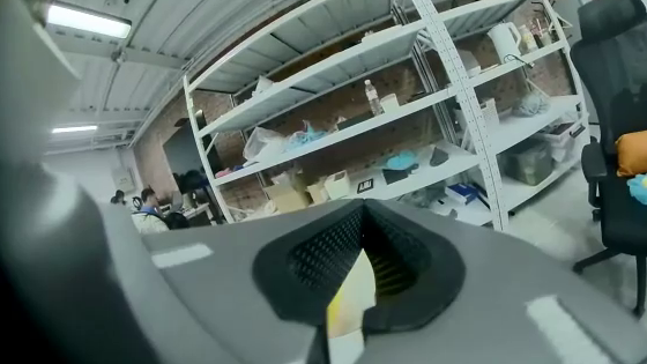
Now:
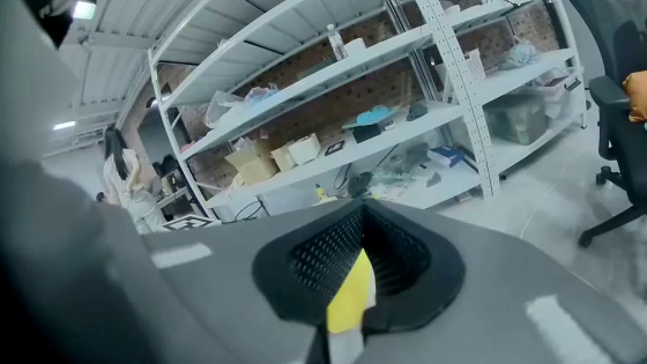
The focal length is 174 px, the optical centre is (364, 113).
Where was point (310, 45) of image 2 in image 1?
[340, 86]
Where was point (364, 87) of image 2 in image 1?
[389, 127]
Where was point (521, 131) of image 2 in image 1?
[529, 173]
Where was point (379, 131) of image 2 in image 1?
[406, 174]
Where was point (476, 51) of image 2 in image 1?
[492, 100]
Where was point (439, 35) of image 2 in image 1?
[462, 95]
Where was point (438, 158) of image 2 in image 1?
[455, 196]
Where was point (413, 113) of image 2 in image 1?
[435, 159]
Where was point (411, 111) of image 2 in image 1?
[434, 157]
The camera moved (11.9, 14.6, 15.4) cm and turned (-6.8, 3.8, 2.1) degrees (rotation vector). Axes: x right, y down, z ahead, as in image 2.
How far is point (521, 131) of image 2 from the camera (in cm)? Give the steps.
Match in image 1: (529, 173)
Lens distortion: too large to triangulate
Estimated depth ~ 79.6 cm
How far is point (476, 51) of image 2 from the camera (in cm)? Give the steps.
Match in image 1: (492, 100)
Lens distortion: too large to triangulate
Estimated depth ~ 98.1 cm
